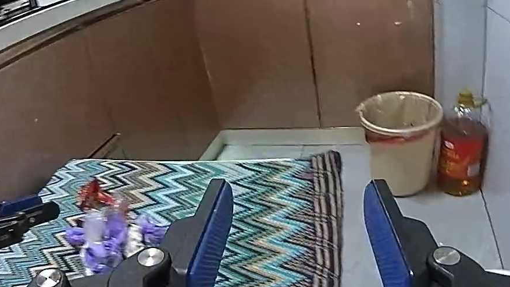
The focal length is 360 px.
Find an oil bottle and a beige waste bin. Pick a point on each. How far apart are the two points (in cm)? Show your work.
Oil bottle: at (464, 153), depth ≈ 103.1 cm
Beige waste bin: at (400, 141), depth ≈ 103.0 cm
Offset in the image plane ≈ 22.2 cm
Depth offset = 103.1 - 103.0 = 0.1 cm
Distance = √(offset in the image plane² + depth offset²) = √(22.2² + 0.1²) = 22.2 cm
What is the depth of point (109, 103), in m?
0.90
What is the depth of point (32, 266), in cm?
40.3
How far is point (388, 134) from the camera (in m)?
1.03
